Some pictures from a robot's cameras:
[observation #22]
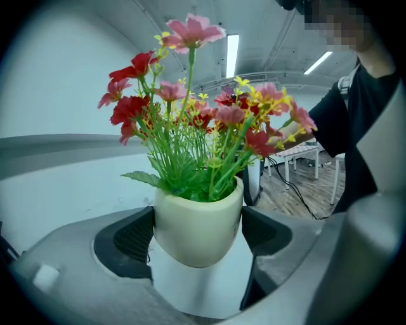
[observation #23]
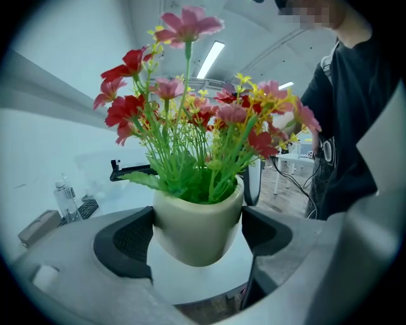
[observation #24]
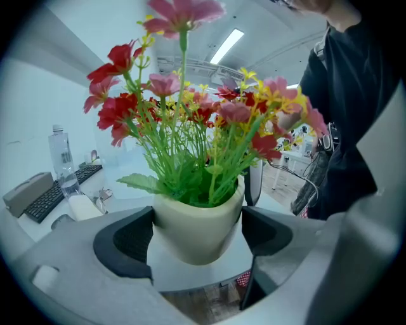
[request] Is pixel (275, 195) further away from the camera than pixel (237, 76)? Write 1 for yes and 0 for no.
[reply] 0
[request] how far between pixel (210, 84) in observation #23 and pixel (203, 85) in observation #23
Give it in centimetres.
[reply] 46.6 cm
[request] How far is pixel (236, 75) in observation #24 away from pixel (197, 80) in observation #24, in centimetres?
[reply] 136.5 cm
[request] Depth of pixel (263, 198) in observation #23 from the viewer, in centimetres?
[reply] 151.4 cm
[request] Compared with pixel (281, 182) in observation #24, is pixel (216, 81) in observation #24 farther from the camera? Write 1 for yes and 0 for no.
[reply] 1
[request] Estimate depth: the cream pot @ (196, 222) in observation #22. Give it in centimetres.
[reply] 8.7 cm
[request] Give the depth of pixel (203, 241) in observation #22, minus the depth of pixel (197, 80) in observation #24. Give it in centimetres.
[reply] -280.2 cm
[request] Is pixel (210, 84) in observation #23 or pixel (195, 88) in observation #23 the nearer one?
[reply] pixel (210, 84) in observation #23
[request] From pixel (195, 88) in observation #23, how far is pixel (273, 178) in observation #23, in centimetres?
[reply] 397.9 cm
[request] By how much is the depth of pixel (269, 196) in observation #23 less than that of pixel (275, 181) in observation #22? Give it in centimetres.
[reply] 54.3 cm
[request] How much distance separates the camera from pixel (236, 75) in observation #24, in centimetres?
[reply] 245.2 cm
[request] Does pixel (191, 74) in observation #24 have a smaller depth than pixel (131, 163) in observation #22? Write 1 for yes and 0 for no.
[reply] 0
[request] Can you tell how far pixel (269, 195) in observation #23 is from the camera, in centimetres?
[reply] 157.9 cm
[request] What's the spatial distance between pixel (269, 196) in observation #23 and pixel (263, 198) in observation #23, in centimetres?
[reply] 15.4 cm
